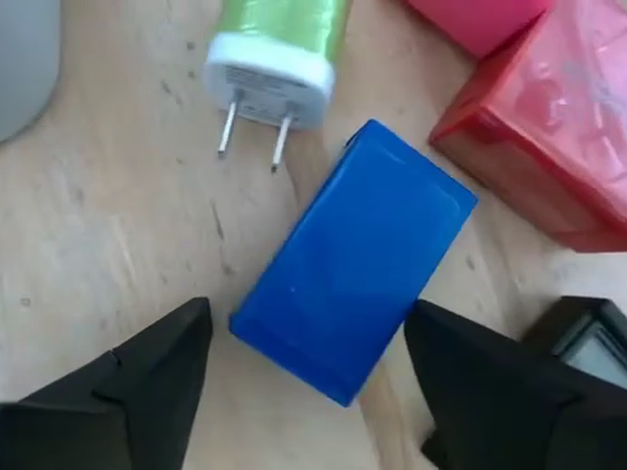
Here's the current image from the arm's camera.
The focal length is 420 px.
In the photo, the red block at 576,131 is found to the right of the gripper.
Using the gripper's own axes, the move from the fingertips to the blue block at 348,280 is 0.008 metres right, 0.015 metres up and 0.012 metres back.
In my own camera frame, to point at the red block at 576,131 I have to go up.
